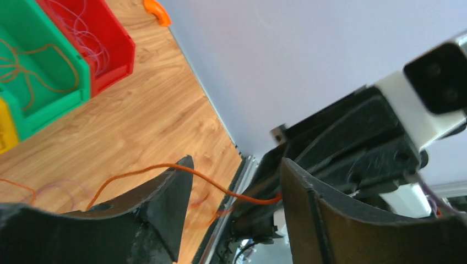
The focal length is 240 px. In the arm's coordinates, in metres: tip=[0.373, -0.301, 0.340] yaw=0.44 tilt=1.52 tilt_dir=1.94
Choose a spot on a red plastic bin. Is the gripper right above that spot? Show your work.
Red plastic bin: pixel (114, 68)
Going straight down, the gripper lands at: (30, 229)
Gap right in the picture ≈ 0.002 m
Gap up in the picture ≈ 0.292 m
Picture right, in the arm's axes = (cos(yaw), sin(yaw)) = (cos(0.44), sin(0.44)) = (0.905, 0.426)
Picture up, in the arm's axes = (-sin(yaw), cos(yaw)) = (-0.426, 0.905)
Move = gap right · picture right + gap up · picture up = 0.002 · (0.905, 0.426) + 0.292 · (-0.426, 0.905) = (-0.123, 0.265) m
Goal = tip + move = (0.373, -0.301) + (-0.123, 0.265) = (0.250, -0.036) m
Distance to move = √((-0.123)² + 0.265²) = 0.292 m
Lined up (within 0.02 m)? 0.292 ≥ 0.02, so no
